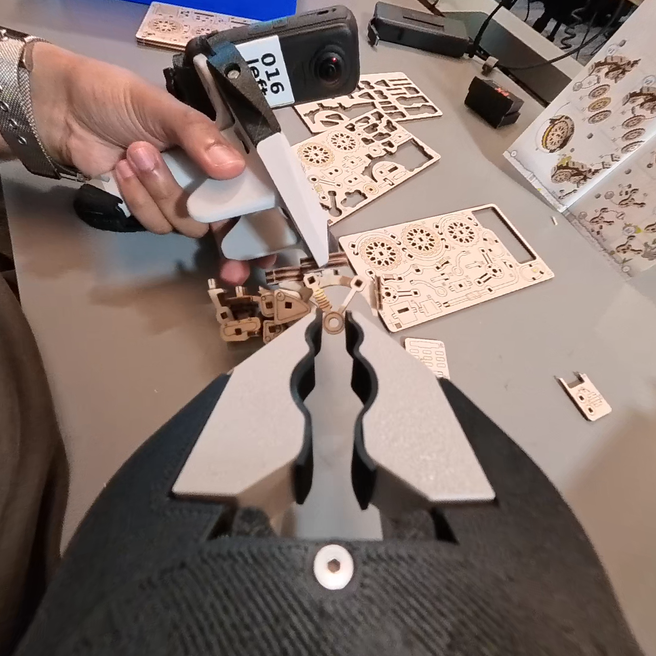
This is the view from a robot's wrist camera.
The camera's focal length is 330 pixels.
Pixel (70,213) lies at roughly 23.8 cm from the camera.
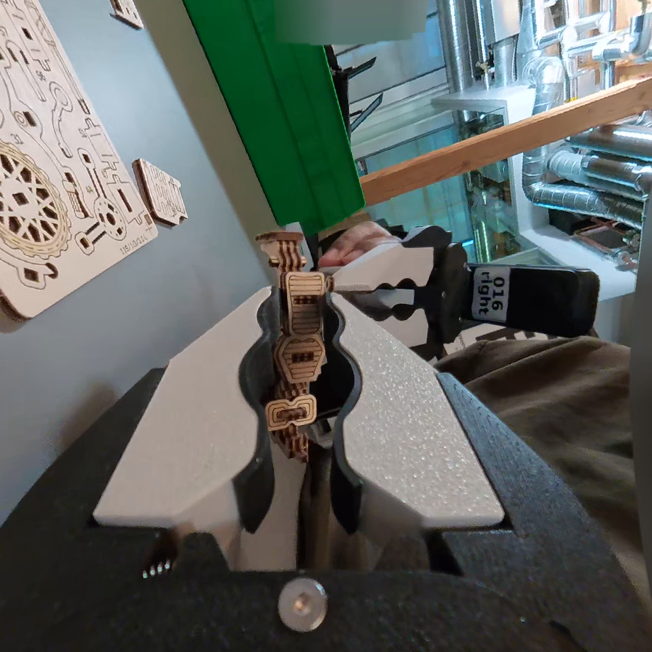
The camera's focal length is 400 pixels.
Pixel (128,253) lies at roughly 15.1 cm from the camera.
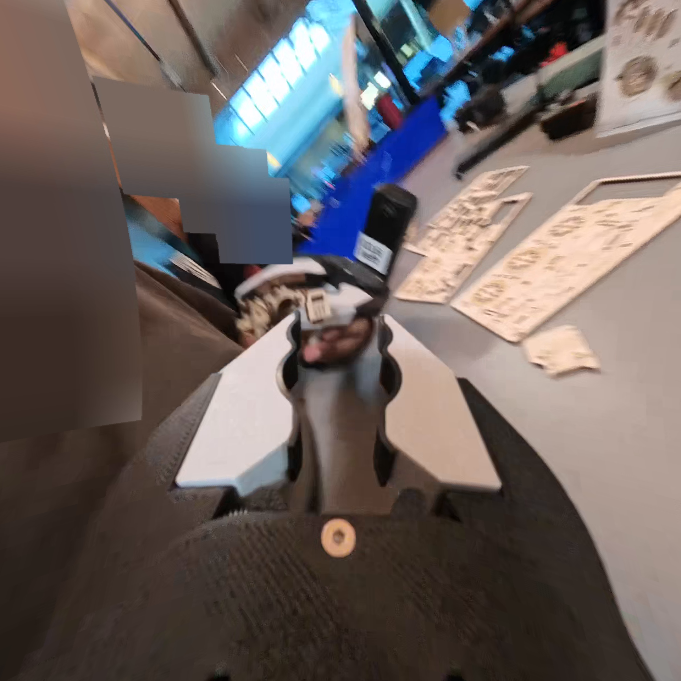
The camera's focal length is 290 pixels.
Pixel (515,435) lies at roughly 7.3 cm from the camera.
